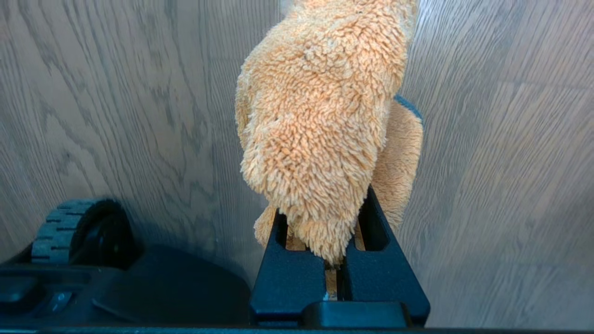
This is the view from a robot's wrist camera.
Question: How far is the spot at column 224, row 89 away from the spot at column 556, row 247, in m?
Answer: 0.61 metres or so.

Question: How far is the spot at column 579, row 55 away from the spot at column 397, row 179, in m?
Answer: 0.43 metres or so.

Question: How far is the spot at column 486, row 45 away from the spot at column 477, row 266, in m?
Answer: 0.39 metres or so.

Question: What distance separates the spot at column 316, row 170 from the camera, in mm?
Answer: That's 82 millimetres.

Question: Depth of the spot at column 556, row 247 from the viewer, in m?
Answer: The camera is 0.51 metres from the spot at column 556, row 247.

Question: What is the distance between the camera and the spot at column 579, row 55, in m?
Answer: I'd say 0.37 metres.

